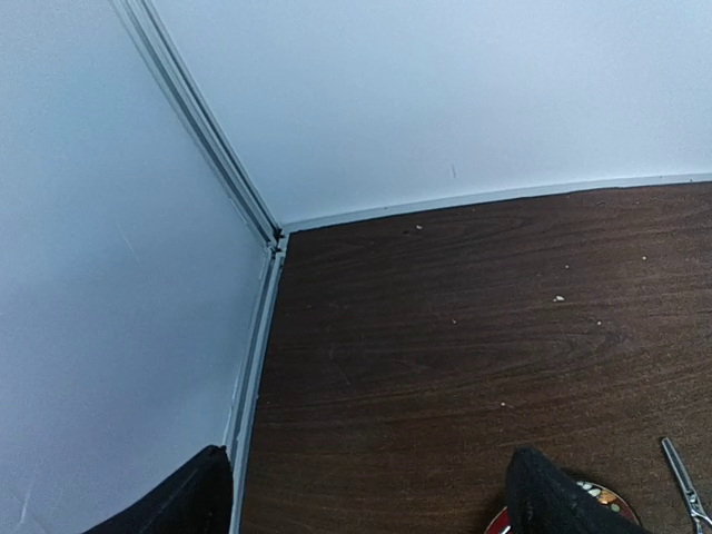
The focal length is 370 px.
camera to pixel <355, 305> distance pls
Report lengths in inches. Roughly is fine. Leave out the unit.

18

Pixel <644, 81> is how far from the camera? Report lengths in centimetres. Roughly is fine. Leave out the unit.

35

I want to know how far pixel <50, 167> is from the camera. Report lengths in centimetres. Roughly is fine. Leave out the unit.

24

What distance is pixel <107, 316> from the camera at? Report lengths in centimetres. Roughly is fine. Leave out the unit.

29

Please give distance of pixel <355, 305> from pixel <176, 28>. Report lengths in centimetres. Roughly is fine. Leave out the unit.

42

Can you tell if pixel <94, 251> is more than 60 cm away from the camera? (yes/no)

No.

